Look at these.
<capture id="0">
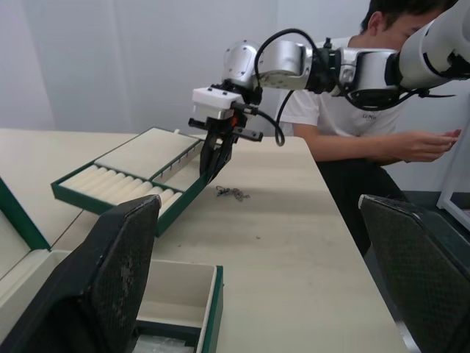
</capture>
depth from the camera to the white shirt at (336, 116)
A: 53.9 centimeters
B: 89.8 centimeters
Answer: B
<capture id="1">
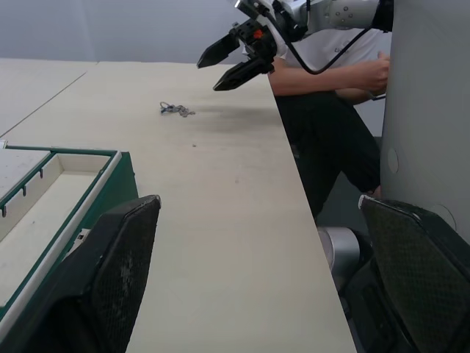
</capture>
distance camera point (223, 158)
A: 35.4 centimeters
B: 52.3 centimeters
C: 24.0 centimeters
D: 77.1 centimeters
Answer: A
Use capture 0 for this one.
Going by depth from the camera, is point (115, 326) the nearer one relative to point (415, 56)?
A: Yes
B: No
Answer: A
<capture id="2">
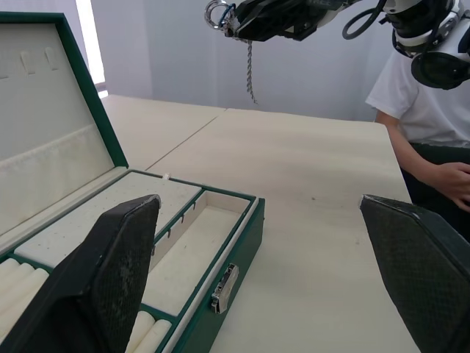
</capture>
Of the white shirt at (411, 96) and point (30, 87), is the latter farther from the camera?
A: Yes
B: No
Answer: B
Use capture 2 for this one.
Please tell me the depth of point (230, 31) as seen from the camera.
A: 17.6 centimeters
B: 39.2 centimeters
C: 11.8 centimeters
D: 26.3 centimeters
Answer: D
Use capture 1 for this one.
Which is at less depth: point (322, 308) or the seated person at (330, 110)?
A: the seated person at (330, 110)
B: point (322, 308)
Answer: B
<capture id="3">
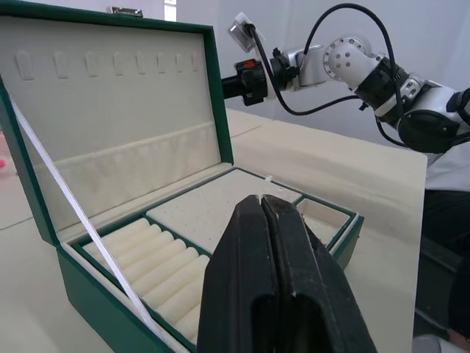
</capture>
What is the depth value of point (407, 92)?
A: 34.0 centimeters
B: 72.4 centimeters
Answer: A
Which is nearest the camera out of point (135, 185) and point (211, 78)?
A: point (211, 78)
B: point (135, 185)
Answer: B
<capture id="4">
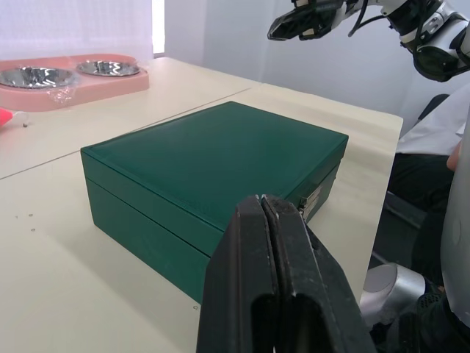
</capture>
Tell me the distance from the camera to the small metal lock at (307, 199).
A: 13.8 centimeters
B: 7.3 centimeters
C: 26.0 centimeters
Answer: C
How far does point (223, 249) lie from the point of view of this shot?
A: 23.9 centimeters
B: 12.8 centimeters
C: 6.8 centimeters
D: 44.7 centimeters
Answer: C
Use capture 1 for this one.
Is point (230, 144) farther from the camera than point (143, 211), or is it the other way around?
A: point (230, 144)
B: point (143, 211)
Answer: A
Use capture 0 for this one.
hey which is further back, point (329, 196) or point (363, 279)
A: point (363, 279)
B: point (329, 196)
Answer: B
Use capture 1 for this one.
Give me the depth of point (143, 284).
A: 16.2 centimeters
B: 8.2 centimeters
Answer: B
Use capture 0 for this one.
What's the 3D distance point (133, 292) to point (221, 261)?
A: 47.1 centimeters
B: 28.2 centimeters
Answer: B
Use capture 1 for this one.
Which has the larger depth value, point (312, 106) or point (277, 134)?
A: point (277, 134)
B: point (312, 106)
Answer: B
